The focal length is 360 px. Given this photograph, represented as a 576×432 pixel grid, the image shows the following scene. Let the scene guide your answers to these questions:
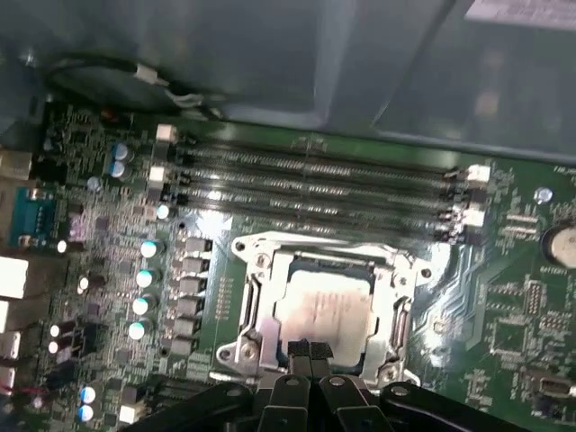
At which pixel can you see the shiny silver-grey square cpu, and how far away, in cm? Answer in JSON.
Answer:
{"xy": [324, 310], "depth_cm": 17.4}

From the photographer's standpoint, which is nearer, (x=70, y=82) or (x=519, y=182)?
(x=70, y=82)

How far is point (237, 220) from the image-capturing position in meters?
0.18

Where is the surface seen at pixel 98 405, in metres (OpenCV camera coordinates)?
(-0.099, 0.097, 0.184)

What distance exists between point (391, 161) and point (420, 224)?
35 mm

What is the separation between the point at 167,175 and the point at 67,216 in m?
0.07

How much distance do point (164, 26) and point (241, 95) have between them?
0.187 feet

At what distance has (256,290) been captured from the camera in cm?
17.9

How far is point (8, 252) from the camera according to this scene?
0.17 m

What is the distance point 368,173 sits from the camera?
0.593ft

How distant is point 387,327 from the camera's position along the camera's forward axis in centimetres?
17.4

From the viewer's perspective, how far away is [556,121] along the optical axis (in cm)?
13.2

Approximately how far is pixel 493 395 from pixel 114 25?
0.746 feet

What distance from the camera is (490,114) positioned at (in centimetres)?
13.5

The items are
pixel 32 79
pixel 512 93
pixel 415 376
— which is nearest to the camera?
pixel 512 93

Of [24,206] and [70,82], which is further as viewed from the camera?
[24,206]

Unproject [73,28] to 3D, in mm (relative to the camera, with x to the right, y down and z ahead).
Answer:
(-71, -63, 116)

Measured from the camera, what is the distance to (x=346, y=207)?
0.594 feet
